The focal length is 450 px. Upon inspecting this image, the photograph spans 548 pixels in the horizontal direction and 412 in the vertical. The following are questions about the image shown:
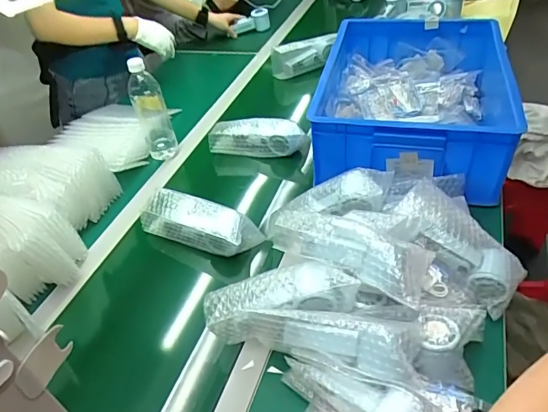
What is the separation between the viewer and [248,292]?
1.954 ft

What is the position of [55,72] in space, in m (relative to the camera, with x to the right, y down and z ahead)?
(-0.576, -0.351, 1.174)

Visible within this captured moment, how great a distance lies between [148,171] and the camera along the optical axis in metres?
0.979

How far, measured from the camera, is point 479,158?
2.377 ft

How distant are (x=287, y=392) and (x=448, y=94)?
66.3 cm

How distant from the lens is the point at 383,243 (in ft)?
1.841

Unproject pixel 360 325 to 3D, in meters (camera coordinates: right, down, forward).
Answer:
(0.100, 0.137, 0.512)

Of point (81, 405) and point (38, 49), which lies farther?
point (38, 49)

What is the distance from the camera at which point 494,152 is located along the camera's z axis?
71.0 cm

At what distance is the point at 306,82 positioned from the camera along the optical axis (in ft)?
4.116

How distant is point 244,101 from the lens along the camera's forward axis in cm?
133.2

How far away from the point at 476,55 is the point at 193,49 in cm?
84.0

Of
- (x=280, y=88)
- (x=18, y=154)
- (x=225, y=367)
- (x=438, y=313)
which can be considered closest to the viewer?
(x=438, y=313)

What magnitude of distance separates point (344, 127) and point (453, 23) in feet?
1.416

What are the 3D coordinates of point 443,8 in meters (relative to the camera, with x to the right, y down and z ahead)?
(0.439, -0.512, 1.153)

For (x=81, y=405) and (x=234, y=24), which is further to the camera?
(x=234, y=24)

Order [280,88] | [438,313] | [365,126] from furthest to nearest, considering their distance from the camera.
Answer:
[280,88]
[365,126]
[438,313]

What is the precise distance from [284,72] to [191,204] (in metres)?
0.593

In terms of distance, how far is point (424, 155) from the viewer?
0.748 m

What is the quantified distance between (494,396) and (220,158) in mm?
685

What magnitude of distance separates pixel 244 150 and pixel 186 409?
551 millimetres

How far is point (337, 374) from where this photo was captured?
1.716ft

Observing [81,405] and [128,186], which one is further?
[128,186]
